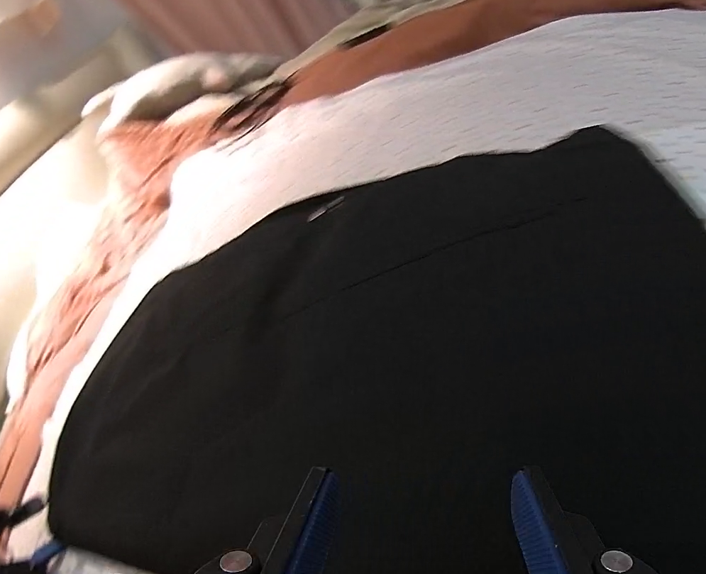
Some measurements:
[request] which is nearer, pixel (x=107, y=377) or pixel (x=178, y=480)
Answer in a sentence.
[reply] It looks like pixel (x=178, y=480) is nearer.
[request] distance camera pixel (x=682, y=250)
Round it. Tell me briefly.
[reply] 20 cm.
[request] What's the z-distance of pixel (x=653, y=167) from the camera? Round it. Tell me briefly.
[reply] Roughly 26 cm.
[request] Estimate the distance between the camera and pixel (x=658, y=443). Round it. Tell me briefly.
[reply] 14 cm.
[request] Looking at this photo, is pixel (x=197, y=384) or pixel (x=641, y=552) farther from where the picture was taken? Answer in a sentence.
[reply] I think pixel (x=197, y=384).
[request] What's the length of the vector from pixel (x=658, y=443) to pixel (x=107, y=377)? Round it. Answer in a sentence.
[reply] They're about 54 cm apart.
